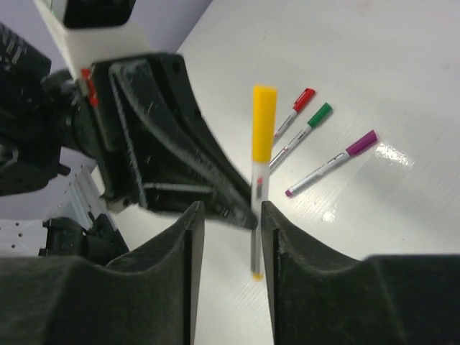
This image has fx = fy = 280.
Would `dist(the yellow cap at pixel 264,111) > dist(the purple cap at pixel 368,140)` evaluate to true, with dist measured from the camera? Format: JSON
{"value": "no"}
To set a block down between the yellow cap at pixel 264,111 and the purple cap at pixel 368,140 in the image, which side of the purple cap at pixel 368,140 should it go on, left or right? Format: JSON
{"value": "left"}
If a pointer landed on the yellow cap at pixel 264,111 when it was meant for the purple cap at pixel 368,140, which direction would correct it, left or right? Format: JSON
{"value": "right"}
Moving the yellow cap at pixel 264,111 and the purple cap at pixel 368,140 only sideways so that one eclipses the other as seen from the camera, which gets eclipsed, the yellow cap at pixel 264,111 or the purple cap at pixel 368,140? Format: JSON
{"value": "the purple cap"}
